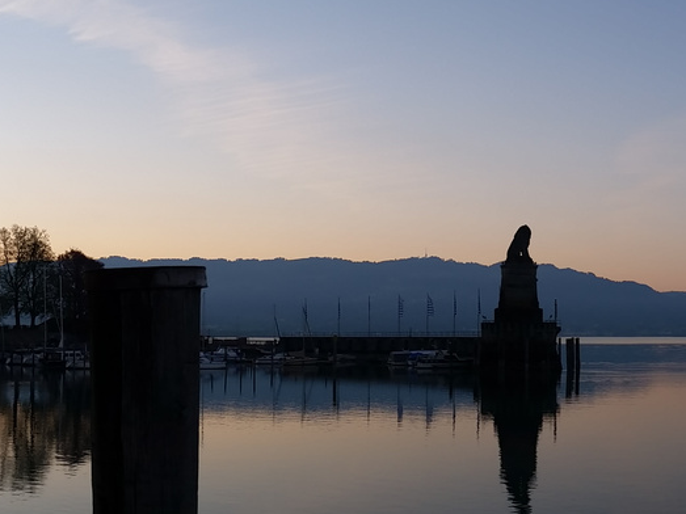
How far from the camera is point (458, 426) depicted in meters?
49.1

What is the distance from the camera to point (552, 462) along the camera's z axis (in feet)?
121

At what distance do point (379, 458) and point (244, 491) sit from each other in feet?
23.6

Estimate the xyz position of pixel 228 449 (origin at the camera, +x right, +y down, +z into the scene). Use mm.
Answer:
(-2120, 4011, 42089)

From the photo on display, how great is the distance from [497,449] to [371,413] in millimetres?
15930

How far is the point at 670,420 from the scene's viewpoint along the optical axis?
5207 cm

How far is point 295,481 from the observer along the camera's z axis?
33.7 m

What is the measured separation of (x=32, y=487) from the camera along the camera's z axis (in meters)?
32.5

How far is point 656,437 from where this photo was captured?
44825 millimetres

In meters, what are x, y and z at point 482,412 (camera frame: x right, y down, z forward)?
(4.07, 4.44, 55.70)

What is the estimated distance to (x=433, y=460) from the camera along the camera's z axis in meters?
37.9

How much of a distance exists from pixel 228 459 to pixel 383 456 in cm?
292

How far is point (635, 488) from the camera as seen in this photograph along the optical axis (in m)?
31.4

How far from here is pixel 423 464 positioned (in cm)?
3702

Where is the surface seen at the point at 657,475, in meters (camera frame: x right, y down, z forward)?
(5.56, 3.89, 33.90)
